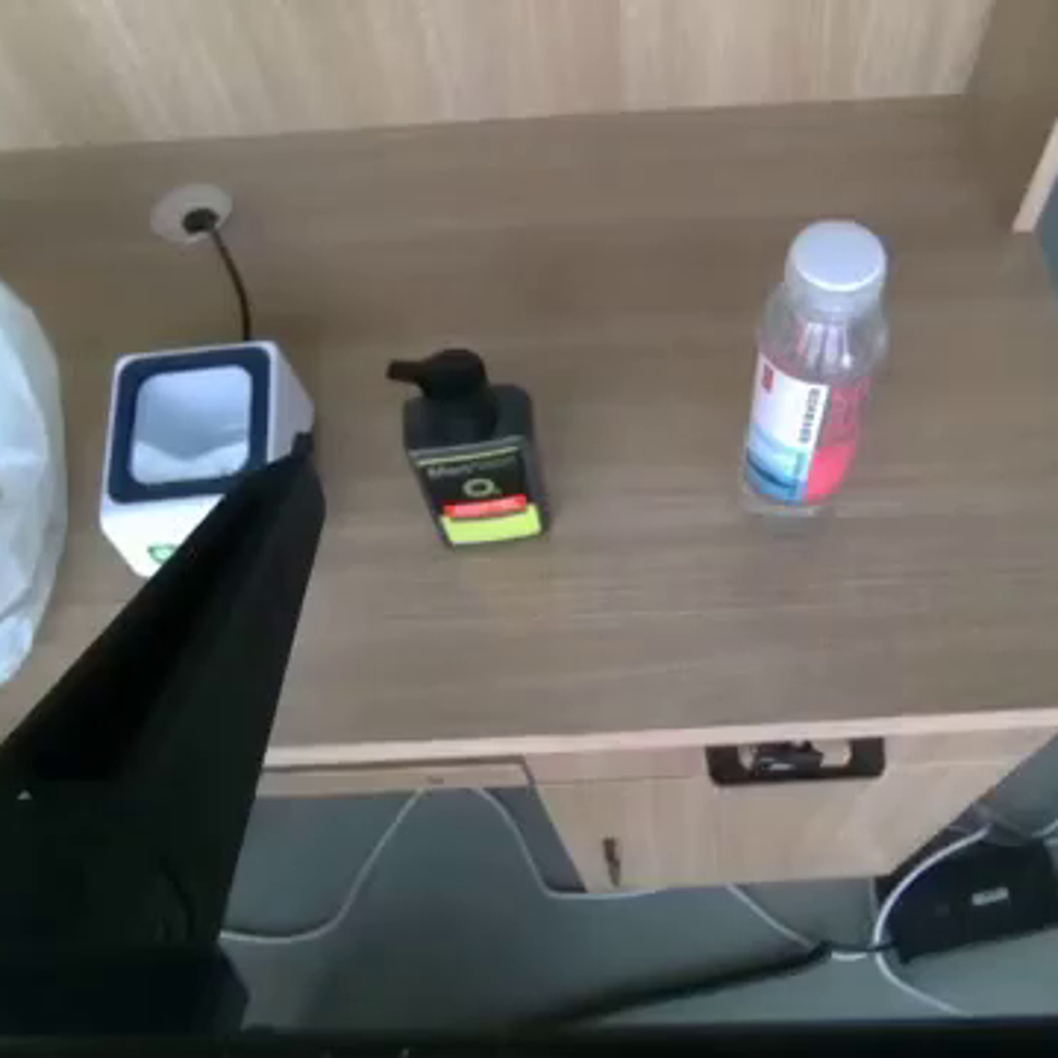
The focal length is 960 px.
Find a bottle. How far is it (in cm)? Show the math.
Position in the image: (827, 327)
Edges: (756, 361), (875, 375)
Span in the image = √((875 - 756)² + (375 - 361)²) = 120 px
Real span ≈ 5.4 cm
Distance = focal length · real span / span in the image = 960 · 5.4 / 120 = 43.2 cm
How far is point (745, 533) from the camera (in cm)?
55.8
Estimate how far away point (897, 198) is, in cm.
68.1
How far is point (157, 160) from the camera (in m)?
0.70
